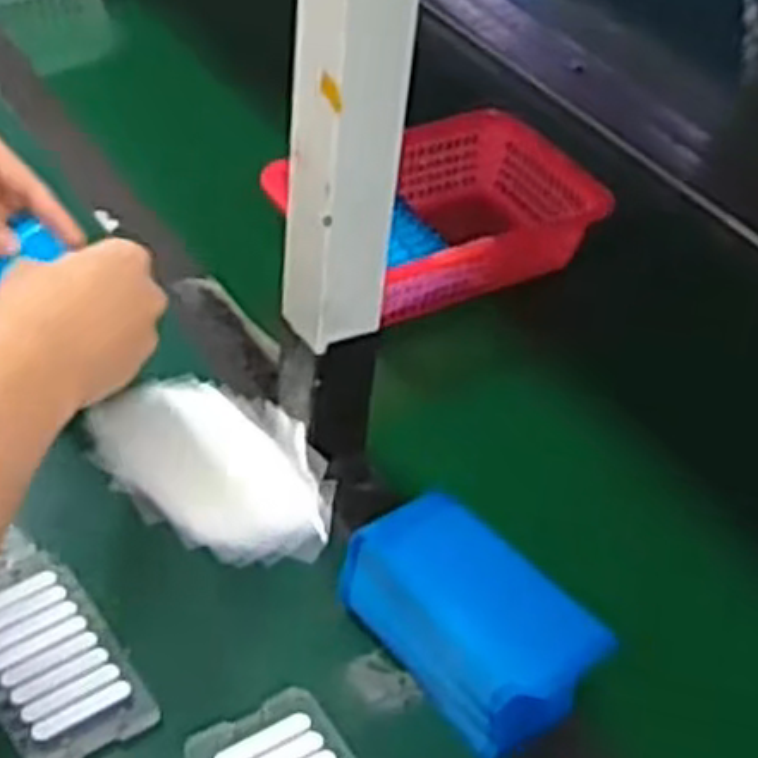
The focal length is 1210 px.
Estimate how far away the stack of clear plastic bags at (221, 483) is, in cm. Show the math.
Endpoints: (84, 422), (330, 515)
Actual size ~ 15.8 cm
Apparent size = sqrt((330 - 84)**2 + (515 - 422)**2) = 263 px
Depth = focal length * actual size / apparent size = 1210 * 15.8 / 263 = 72.7 cm
